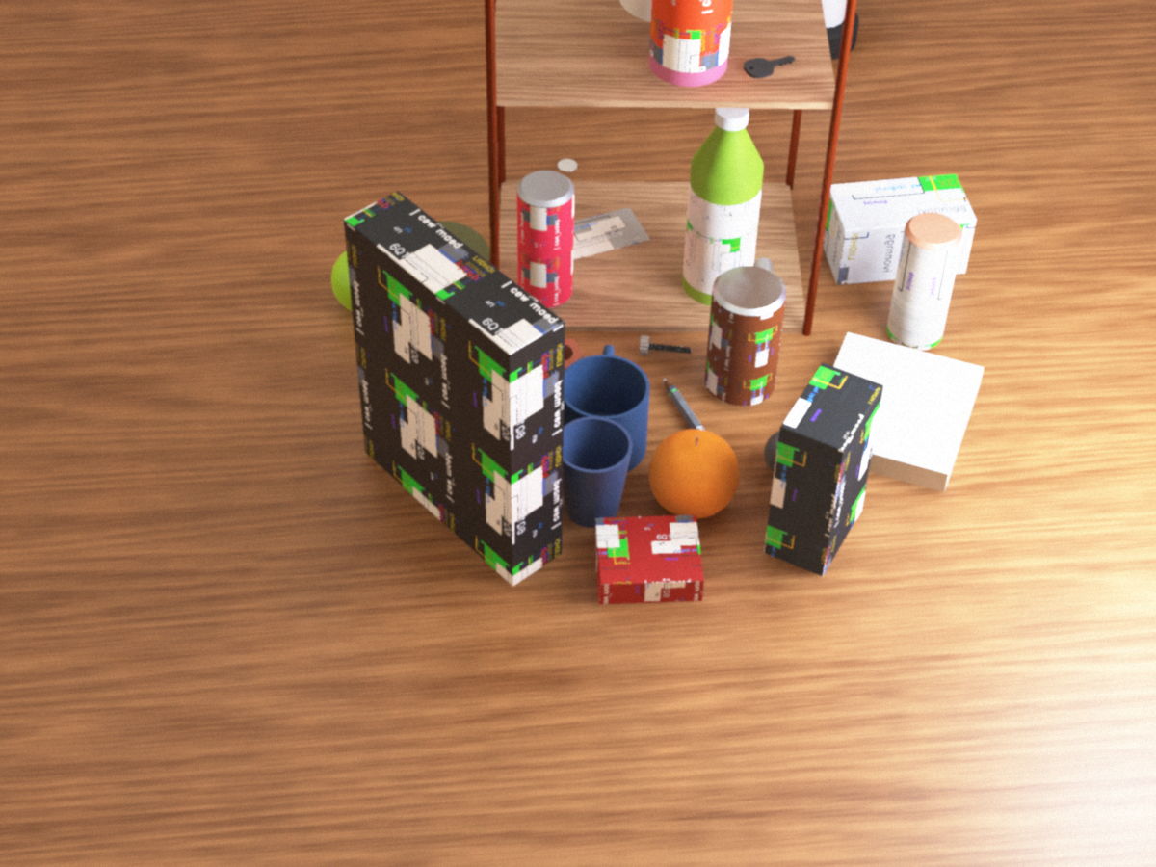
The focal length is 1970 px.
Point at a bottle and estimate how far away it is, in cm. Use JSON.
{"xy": [722, 204], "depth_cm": 181.4}
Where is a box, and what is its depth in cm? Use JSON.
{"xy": [459, 384], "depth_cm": 156.1}
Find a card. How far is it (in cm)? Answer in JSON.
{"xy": [607, 233], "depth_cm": 197.7}
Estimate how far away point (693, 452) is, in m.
1.681
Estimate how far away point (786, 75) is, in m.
1.721
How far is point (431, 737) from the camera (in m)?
1.561
